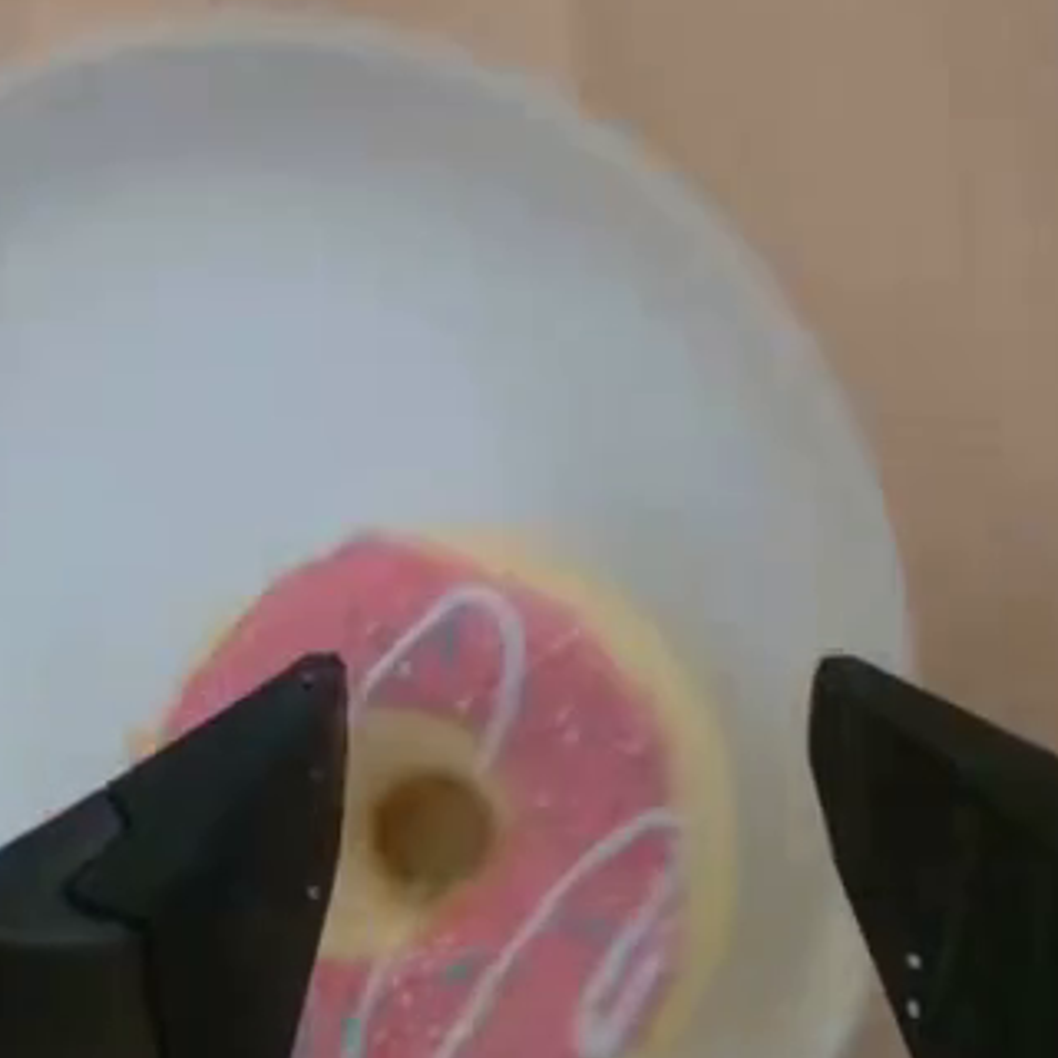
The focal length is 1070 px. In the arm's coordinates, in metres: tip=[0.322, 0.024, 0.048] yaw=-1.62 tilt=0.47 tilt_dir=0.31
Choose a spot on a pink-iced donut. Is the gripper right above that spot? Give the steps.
Pink-iced donut: pixel (457, 838)
Spot straight below the gripper: (592, 719)
Error right in the picture ≈ -0.019 m
Error up in the picture ≈ -0.017 m
Picture right, in the arm's axes = (cos(yaw), sin(yaw)) = (cos(-1.62), sin(-1.62)) = (-0.049, -0.999)
Picture up, in the arm's axes = (-sin(yaw), cos(yaw)) = (0.999, -0.049)
Move = error right × picture right + error up × picture up = -0.019 × (-0.049, -0.999) + (-0.017) × (0.999, -0.049) = (-0.016, 0.020) m
New position = tip + move = (0.322, 0.024) + (-0.016, 0.020) = (0.306, 0.044) m
Distance to move = √((-0.016)² + 0.020²) = 0.026 m
Lined up (within 0.02 m)? 0.026 ≥ 0.02, so no
